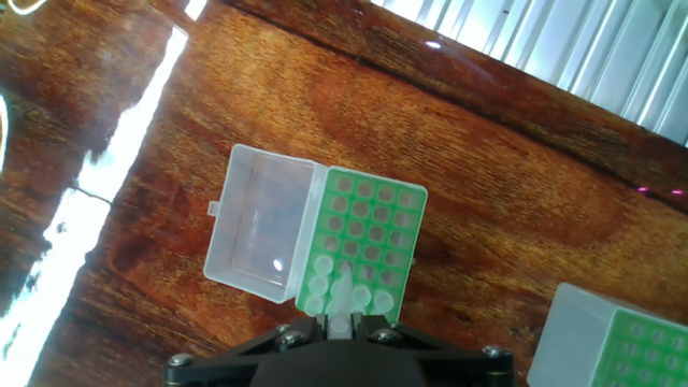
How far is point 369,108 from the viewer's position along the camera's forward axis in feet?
1.752

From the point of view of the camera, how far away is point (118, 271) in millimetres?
543

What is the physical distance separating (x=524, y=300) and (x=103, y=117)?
0.505m

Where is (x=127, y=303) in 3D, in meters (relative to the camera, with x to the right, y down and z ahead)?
(-0.245, 0.128, 0.544)

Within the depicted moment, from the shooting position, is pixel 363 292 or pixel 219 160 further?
pixel 219 160

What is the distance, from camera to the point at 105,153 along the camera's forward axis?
539mm

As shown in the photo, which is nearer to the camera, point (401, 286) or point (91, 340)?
point (401, 286)

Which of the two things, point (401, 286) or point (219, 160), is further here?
point (219, 160)

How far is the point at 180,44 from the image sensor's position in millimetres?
535

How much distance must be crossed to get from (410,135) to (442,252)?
0.133 meters

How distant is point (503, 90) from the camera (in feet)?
1.742

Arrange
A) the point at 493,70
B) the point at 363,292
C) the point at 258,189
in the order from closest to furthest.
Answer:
the point at 363,292
the point at 258,189
the point at 493,70

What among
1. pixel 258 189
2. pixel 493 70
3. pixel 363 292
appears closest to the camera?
pixel 363 292

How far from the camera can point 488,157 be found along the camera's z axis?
53.3 cm

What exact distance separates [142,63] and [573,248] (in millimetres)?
514

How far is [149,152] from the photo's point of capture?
0.539 m

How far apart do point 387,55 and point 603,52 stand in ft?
0.771

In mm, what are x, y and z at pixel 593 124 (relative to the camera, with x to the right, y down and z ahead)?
(268, -71, 530)

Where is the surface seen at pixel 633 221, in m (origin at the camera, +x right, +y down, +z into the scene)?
(0.312, 0.036, 0.532)

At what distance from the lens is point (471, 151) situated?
0.533 meters

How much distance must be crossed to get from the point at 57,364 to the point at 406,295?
15.73 inches

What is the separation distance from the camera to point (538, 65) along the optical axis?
20.93 inches

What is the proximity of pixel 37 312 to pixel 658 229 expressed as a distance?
693 mm
